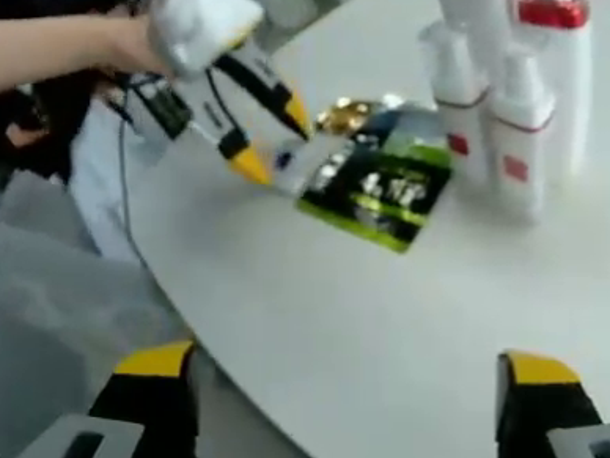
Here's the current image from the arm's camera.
Q: From the camera's point of view, is the surface at (434, 13) more than 800 mm away?
A: no
Q: What's the camera's distance to the surface at (326, 309)?
A: Somewhere near 220 mm.
Q: By how much does the camera's distance to the surface at (277, 0) exceed its distance to the surface at (579, 125)?
A: 2914 mm.
Q: Camera distance of the surface at (562, 403)?
A: Close to 61 mm.
Q: Need depth of the surface at (477, 271) from the camera.
A: Around 182 mm.
